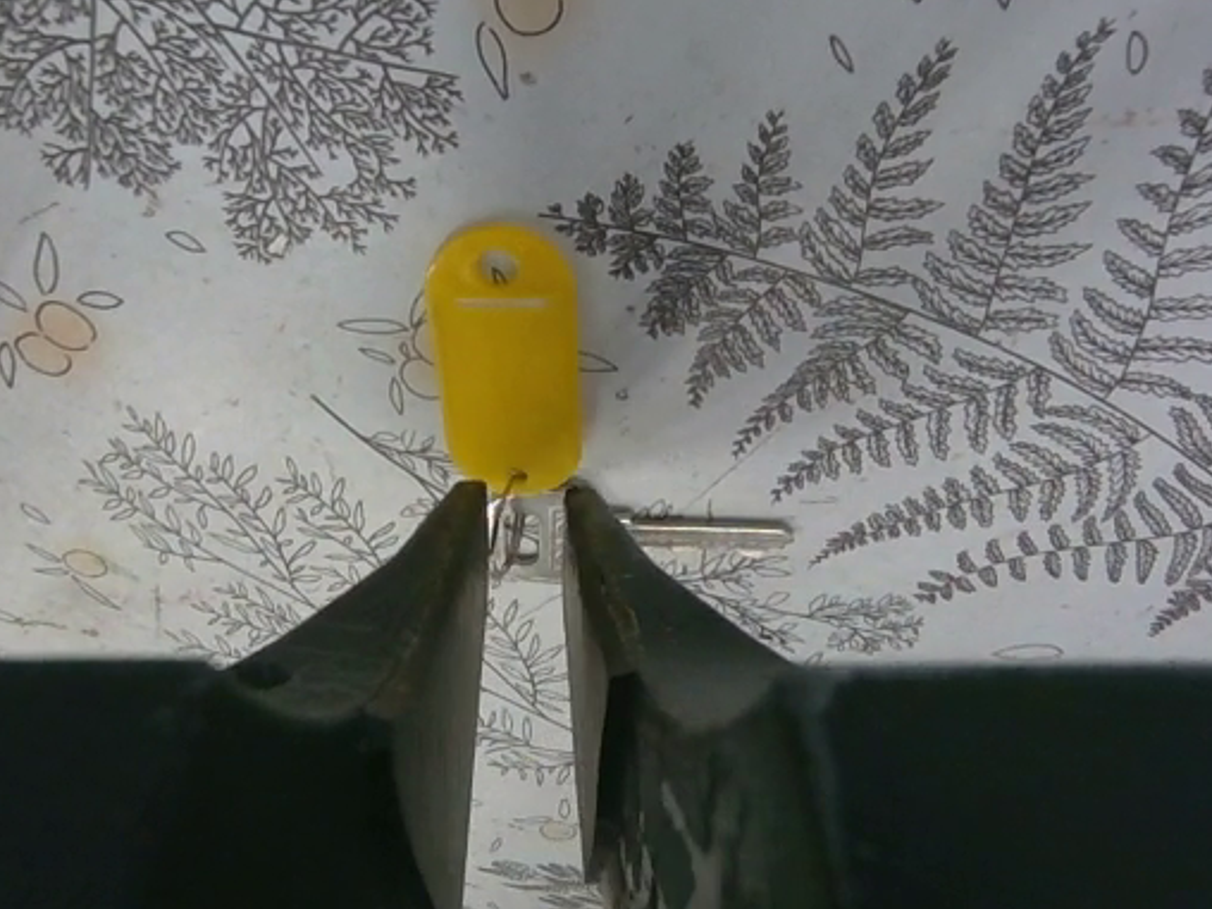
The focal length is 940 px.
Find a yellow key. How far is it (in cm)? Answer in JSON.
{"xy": [502, 297], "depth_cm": 13.5}
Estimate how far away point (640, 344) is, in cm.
14.1
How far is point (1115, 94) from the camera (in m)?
0.113
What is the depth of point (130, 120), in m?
0.125
